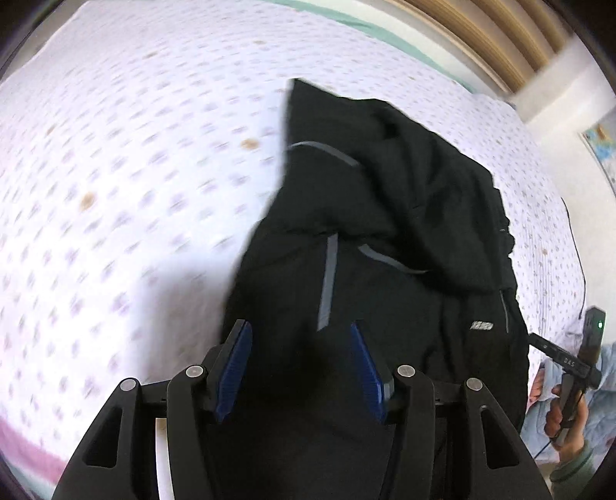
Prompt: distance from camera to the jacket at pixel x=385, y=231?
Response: 232 millimeters

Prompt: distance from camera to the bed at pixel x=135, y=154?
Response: 207 millimeters

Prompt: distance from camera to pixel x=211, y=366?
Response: 81 millimeters

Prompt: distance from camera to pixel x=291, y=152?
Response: 243 millimeters

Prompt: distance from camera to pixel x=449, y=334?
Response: 260 millimeters

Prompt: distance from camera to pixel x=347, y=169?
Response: 233 millimeters

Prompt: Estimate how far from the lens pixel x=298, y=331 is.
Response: 198 millimeters

